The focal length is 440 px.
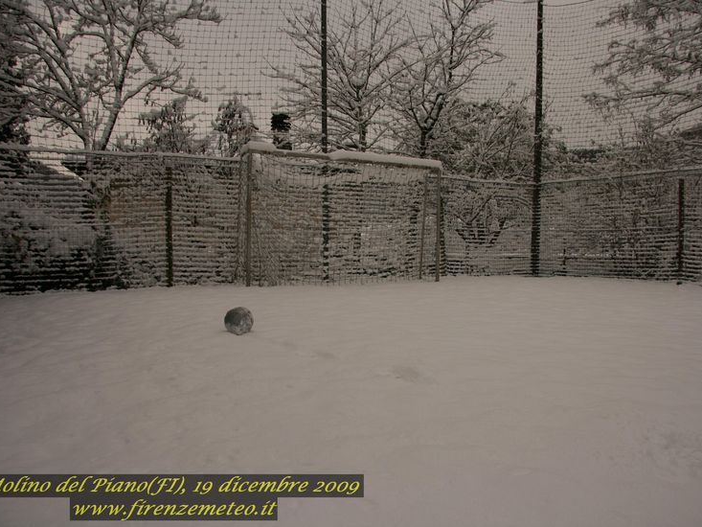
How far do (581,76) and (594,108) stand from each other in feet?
2.40

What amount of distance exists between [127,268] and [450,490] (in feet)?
18.1

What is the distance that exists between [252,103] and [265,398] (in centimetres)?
553

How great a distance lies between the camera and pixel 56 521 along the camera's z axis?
1.36 metres

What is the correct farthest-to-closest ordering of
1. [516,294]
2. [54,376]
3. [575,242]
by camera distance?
[575,242]
[516,294]
[54,376]

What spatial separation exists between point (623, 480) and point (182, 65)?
9.20 metres

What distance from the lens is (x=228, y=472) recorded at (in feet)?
5.10

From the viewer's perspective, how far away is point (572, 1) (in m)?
8.20

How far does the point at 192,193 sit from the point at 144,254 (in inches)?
40.4

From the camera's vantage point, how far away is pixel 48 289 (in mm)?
5477

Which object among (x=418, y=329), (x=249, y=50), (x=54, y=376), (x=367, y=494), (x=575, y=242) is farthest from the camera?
(x=575, y=242)

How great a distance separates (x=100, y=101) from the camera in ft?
26.7

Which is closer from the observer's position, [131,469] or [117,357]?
[131,469]

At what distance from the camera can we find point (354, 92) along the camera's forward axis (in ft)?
28.4

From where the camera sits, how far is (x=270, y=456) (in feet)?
5.39

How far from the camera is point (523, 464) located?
154 centimetres

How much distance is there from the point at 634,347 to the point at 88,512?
10.4 ft

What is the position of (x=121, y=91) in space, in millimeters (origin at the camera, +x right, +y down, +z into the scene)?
(-4178, -3133, 8141)

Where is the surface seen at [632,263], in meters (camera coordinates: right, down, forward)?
(4.69, -0.01, 7.09)

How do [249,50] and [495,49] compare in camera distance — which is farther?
[495,49]

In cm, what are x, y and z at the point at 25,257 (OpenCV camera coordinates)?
(-382, -7, 529)

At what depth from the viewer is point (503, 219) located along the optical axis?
8.01 metres

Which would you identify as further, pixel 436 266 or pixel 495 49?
pixel 495 49
